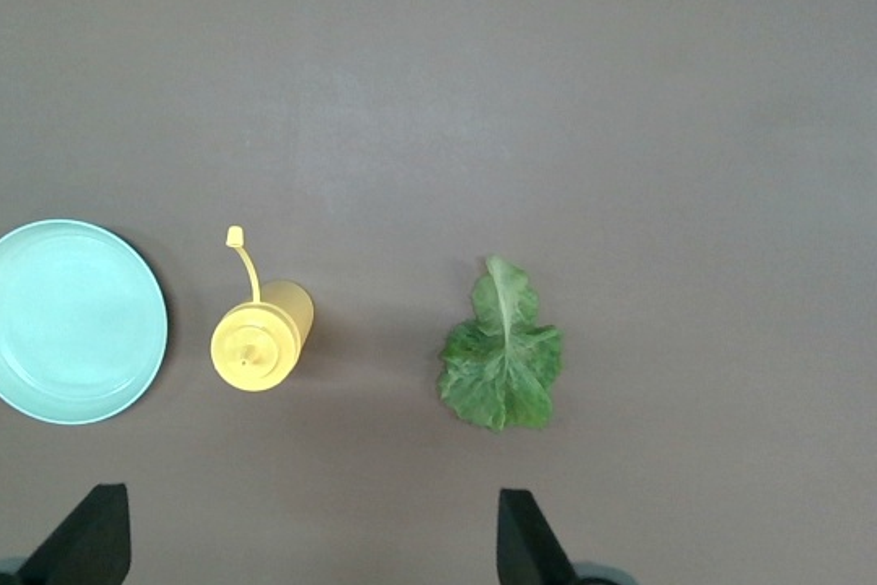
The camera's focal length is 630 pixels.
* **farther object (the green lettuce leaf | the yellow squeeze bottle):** the green lettuce leaf
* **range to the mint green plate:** 613 mm
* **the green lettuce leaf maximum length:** 157 mm
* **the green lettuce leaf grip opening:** 107 mm
